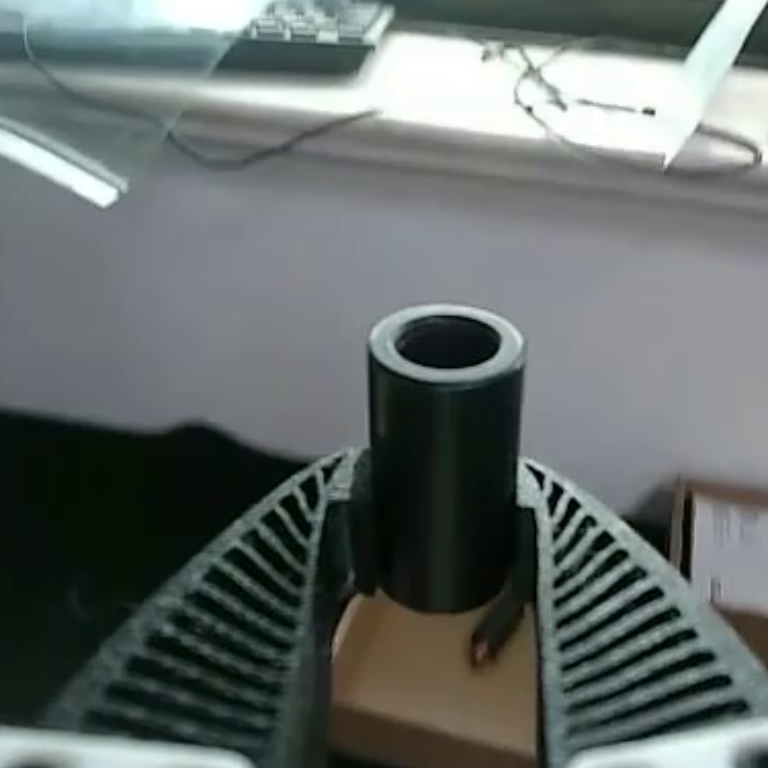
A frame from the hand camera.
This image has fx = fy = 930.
I'd like the real length of the black sleeve, please. [cm] Number only.
Answer: 4.3
Teleop here, how wide is the black sleeve so I can set the jaws (cm)? Number only.
Answer: 2.0
